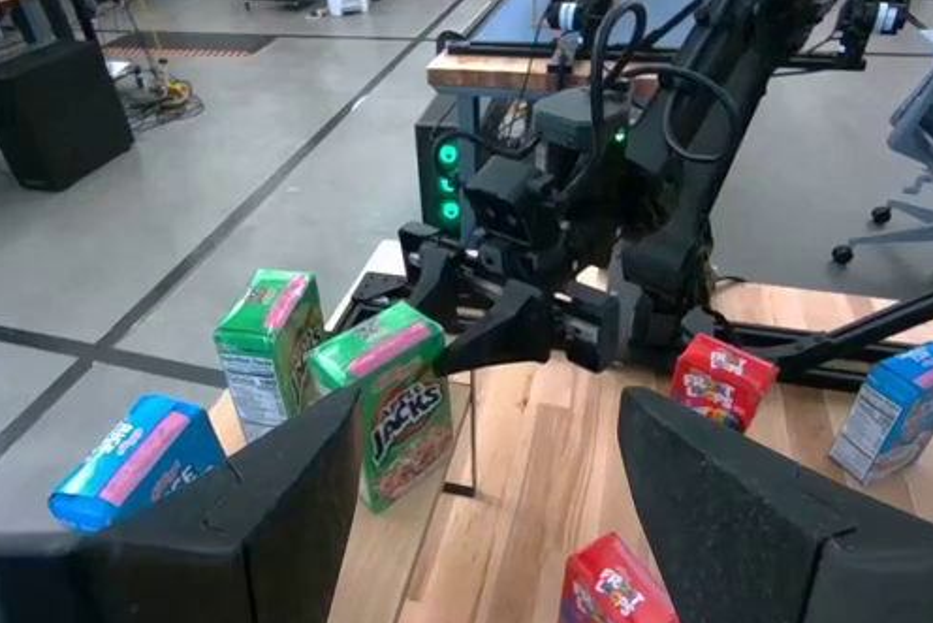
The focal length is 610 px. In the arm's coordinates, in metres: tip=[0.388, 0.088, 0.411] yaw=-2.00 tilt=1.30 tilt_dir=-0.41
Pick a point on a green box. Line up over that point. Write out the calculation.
Green box: pixel (271, 330)
Going straight down, the gripper lands: below the image
Gap right in the image ≈ -0.125 m
Gap up in the image ≈ 0.216 m
Image right, in the arm's axes = (cos(yaw), sin(yaw)) = (cos(-2.00), sin(-2.00)) = (-0.416, -0.909)
Image up, in the arm's axes = (-sin(yaw), cos(yaw)) = (0.909, -0.416)
Move = gap right * image right + gap up * image up = -0.125 * (-0.416, -0.909) + 0.216 * (0.909, -0.416) = (0.248, 0.024) m
Target = tip + move = (0.388, 0.088) + (0.248, 0.024) = (0.636, 0.112) m
Distance to move = sqrt(0.248^2 + 0.024^2) = 0.249 m
Lined up before moving (within 0.02 m)? 0.249 >= 0.02, so no
